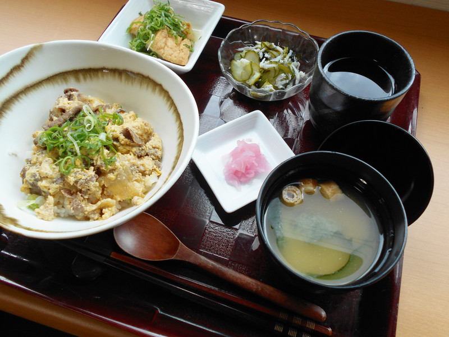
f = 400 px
The estimated depth of the wooden spoon at 171,248 from the camera is 30 centimetres.
From the lens, the scalloped glass bowl at 276,37 is about 43 centimetres away.
Measured from the camera, the farther of the spot at 278,241 and the spot at 335,114 is the spot at 335,114.
The estimated distance from the spot at 361,209 to the wooden spoon at 171,248 is 14 centimetres.
From the lens, the small white square dish at 227,144 is about 37 centimetres away.
The additional distance from the camera to the spot at 160,45, beyond the spot at 361,209, is 14 centimetres.
The distance from the small white square dish at 227,144 to the scalloped glass bowl at 276,37 is 14 centimetres.
